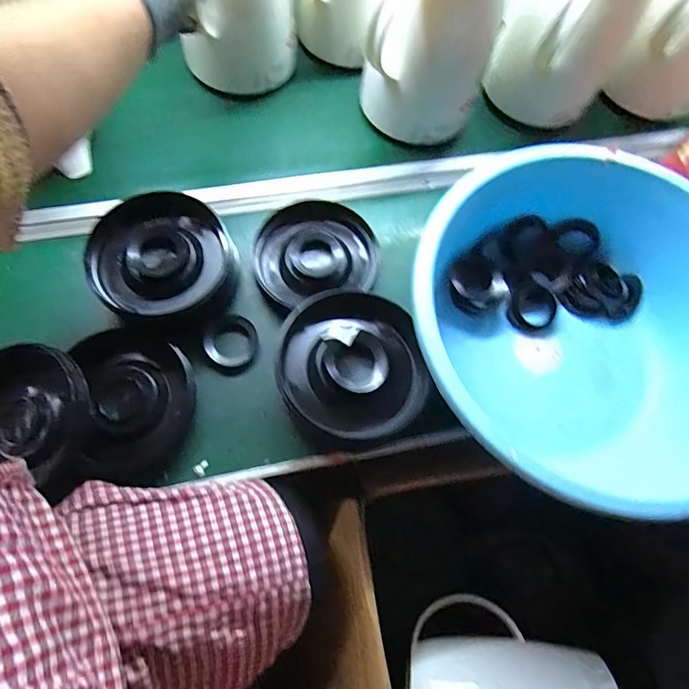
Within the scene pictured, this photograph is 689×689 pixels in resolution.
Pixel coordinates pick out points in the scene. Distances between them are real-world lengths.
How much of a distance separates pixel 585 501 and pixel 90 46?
0.54 m

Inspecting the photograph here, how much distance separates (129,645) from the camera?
351 millimetres

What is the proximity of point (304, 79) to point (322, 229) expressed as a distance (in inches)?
10.83

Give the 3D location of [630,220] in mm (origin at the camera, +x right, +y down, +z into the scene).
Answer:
(331, -145, 538)

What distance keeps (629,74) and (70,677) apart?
0.89 m

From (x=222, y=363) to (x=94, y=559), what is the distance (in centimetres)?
22.1

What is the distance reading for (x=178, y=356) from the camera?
19.48 inches

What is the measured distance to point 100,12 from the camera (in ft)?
1.11

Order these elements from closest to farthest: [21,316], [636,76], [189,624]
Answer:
[189,624]
[21,316]
[636,76]

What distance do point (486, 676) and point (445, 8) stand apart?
76.5cm

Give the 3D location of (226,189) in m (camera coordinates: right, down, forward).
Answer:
(-0.157, -0.205, 0.585)

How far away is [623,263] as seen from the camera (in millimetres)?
567

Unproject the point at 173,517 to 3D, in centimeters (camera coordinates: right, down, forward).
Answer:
(-15.7, 15.8, 40.7)

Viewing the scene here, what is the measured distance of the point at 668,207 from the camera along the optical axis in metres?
0.51

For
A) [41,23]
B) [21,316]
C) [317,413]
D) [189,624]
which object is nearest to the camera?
[41,23]

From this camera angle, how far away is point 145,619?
0.36 m

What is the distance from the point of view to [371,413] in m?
0.46

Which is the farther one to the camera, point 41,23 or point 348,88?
point 348,88

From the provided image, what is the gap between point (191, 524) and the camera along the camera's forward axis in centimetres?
40.5

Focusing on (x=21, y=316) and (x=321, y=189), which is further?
(x=321, y=189)

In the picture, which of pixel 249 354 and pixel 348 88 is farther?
pixel 348 88

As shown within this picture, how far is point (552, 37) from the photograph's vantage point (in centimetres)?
52.5

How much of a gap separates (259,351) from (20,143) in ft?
0.97
